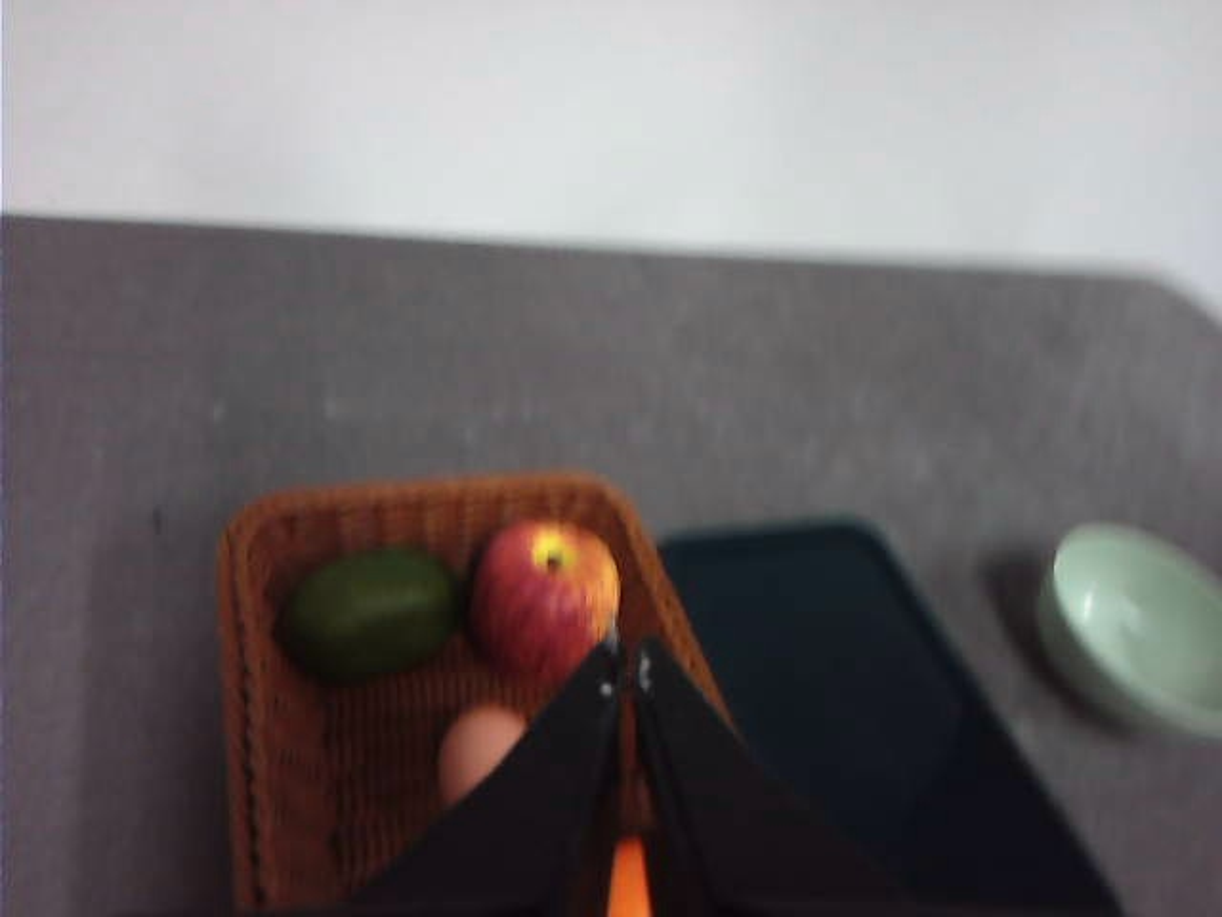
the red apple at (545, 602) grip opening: 6 cm.
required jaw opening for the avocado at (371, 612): 5 cm.
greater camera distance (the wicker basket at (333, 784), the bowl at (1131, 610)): The bowl.
